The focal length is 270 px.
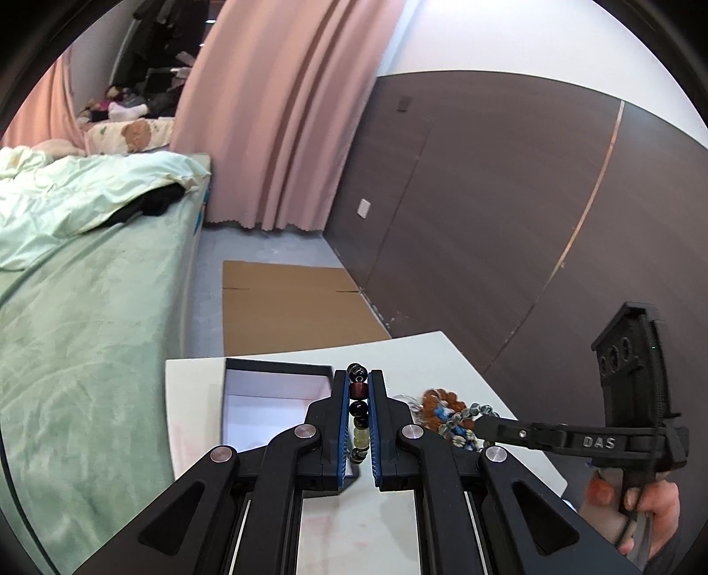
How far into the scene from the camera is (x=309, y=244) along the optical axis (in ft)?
5.447

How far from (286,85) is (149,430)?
1519 millimetres

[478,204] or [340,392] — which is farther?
[478,204]

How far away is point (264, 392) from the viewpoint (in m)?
0.256

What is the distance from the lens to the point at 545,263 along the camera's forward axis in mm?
588

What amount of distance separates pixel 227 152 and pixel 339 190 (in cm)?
73.8

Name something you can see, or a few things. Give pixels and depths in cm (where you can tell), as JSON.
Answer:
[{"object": "dark panelled wall", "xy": [486, 220], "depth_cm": 74.9}, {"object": "dark beaded bracelet", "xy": [358, 411]}, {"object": "green cover", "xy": [89, 309]}, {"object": "open black box", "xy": [275, 398], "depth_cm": 26.5}]

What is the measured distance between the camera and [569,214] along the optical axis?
20.04 inches

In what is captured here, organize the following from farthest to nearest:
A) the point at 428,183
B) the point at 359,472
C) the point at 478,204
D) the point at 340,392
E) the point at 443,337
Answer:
the point at 428,183 > the point at 478,204 > the point at 443,337 > the point at 359,472 > the point at 340,392

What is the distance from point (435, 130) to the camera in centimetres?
90.5

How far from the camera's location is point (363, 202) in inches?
53.66

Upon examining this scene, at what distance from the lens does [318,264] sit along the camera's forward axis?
1.476 m

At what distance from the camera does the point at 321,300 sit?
4.007ft

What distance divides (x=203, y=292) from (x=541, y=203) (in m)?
1.224

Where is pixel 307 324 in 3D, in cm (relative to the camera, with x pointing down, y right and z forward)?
(6.6, -19.2, 105.9)

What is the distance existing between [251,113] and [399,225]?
997 mm

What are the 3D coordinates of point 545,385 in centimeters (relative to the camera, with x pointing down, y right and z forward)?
(20.5, 50.3, 57.4)

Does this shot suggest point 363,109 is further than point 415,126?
Yes
